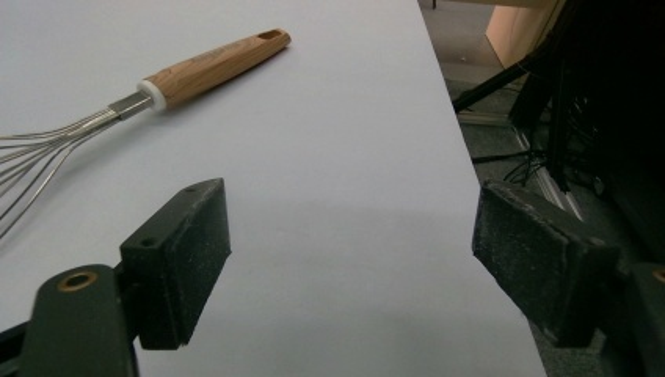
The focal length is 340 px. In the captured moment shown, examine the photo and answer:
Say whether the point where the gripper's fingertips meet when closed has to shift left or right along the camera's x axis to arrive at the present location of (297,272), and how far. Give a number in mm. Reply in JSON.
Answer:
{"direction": "left", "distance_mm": 23}

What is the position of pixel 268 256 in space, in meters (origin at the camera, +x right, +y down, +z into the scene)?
(-0.026, 0.029, 0.143)

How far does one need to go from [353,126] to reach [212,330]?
13.0cm

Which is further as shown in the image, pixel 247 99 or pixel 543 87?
pixel 543 87

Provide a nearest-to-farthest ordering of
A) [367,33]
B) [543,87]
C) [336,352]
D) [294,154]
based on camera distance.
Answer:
1. [336,352]
2. [294,154]
3. [367,33]
4. [543,87]

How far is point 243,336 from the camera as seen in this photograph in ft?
0.395

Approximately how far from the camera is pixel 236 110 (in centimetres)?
20.6

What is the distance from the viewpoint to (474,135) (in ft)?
4.406

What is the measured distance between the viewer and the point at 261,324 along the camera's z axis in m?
0.124

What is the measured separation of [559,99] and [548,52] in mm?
146

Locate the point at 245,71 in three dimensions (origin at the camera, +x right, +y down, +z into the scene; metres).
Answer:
(-0.062, -0.083, 0.243)

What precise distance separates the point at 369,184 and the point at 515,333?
87 mm

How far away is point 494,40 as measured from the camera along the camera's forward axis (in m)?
1.887

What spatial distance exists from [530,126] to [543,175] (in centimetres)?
25.2

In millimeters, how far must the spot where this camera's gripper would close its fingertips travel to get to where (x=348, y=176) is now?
64

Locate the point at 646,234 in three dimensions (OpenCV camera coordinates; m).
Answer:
(0.864, 0.128, 0.929)

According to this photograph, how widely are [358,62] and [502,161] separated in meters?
1.165

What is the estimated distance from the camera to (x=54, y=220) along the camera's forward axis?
0.492 ft

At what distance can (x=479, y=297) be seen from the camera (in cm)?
13.2

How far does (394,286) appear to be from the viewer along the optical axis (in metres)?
0.135

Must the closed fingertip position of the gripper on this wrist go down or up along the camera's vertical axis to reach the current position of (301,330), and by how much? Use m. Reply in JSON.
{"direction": "down", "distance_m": 0.045}

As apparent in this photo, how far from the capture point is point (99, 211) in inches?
6.07

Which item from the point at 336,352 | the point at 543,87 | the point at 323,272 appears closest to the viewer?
the point at 336,352

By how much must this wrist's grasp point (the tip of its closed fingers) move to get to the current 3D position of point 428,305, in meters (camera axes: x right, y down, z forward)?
(0.028, 0.038, 0.017)

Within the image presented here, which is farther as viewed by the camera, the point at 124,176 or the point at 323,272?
the point at 124,176

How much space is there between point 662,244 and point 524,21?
3.761 feet

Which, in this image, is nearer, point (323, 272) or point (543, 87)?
point (323, 272)
